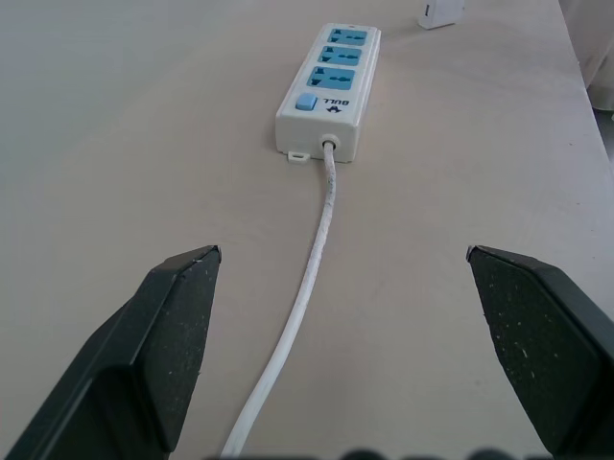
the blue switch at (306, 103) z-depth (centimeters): 24.8
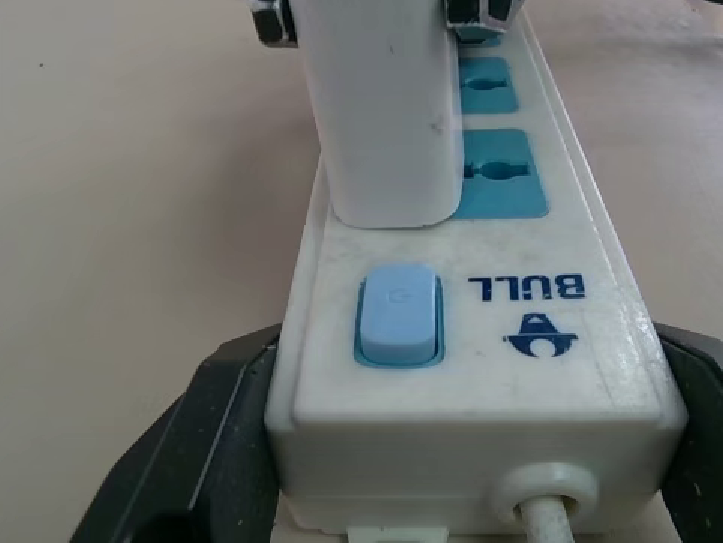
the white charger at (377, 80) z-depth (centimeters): 9.1
